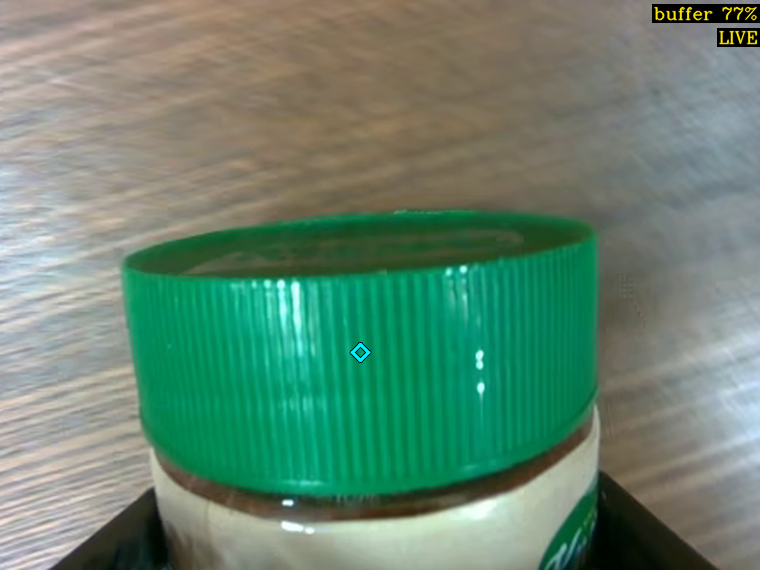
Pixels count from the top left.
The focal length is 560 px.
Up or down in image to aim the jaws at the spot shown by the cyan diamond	Up
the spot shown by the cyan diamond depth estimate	0.06 m
